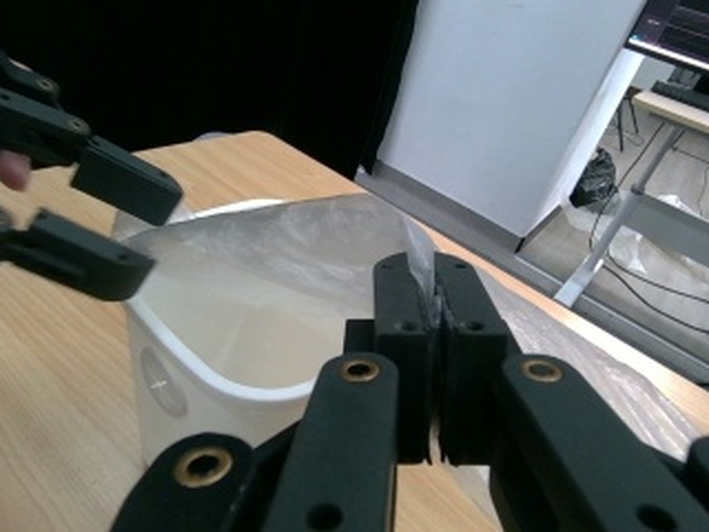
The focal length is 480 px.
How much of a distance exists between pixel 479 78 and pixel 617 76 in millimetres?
487

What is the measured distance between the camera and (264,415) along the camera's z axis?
18.7 centimetres

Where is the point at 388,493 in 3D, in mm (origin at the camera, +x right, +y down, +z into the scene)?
(4, 23, 49)

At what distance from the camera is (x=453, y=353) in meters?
0.076

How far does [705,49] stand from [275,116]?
1393mm

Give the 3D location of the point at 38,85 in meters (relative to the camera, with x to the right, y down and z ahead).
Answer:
(-0.128, -0.074, 0.201)

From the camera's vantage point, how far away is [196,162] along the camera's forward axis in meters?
0.632

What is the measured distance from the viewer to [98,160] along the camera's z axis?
0.662 feet

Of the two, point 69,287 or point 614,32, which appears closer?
point 69,287

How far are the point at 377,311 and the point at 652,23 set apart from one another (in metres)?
1.802

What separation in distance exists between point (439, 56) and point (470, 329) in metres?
1.898

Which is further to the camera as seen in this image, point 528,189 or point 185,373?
point 528,189

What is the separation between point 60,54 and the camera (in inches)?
41.76

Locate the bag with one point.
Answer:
(275, 249)

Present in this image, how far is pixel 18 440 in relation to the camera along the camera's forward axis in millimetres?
302

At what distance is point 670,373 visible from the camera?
501 millimetres

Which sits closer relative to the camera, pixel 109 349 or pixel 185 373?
pixel 185 373

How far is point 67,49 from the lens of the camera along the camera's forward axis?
3.506ft
